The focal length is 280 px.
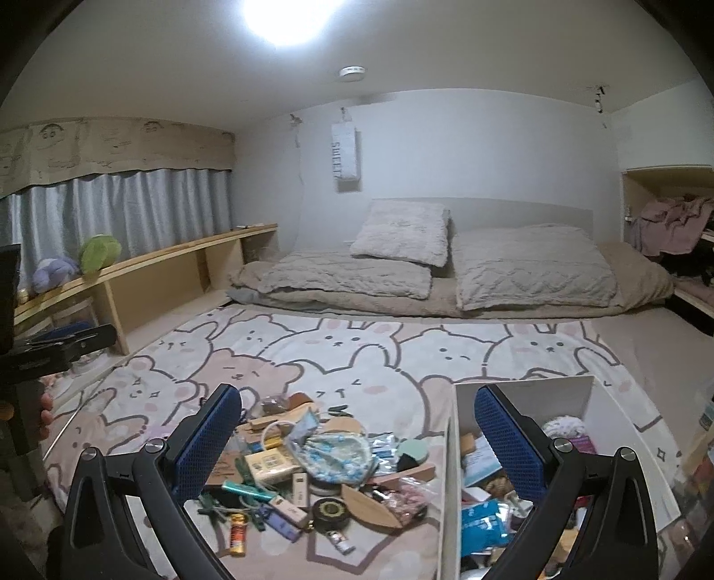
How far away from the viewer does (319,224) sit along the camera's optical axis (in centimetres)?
140.2

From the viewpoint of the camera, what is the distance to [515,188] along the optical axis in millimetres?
1072

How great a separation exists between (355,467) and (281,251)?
1.372 m

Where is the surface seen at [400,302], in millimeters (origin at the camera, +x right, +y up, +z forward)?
(139, 17, 950)

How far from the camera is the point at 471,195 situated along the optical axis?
3.766 feet

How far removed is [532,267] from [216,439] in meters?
1.030

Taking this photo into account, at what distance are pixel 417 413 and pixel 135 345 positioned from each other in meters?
0.908

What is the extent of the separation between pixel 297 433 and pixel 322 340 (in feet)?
1.390

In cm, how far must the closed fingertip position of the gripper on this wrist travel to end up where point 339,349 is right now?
63.3

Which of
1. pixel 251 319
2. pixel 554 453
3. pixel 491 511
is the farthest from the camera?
pixel 251 319

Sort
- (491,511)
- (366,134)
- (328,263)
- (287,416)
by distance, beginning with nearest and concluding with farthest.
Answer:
(491,511) < (287,416) < (328,263) < (366,134)

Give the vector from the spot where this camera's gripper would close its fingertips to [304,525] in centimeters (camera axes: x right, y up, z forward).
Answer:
(-7.3, -24.6, 13.8)

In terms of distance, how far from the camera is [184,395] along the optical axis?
0.546 metres

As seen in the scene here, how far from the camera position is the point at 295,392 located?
586 mm

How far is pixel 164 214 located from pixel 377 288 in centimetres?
105.0

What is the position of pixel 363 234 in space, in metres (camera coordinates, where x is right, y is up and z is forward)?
(0.016, 0.301, 1.109)

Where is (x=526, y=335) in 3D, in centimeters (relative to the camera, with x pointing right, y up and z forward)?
(48.9, -8.4, 70.0)

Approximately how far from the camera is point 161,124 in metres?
0.831

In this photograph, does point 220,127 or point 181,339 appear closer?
point 181,339

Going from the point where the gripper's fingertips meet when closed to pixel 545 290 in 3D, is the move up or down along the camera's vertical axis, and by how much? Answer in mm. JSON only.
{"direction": "up", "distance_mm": 95}

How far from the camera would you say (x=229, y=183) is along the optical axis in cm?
143.4

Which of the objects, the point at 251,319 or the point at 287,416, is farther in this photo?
the point at 251,319

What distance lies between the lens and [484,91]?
3.035 ft

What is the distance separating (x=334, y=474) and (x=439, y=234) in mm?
967

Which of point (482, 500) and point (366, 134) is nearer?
point (482, 500)

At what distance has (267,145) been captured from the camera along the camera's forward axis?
131.0cm

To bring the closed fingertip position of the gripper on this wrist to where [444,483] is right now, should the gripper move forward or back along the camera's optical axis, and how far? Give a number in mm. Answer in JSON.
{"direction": "forward", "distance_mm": 156}
